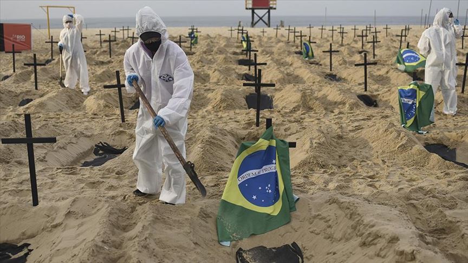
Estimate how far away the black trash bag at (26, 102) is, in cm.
1043.4
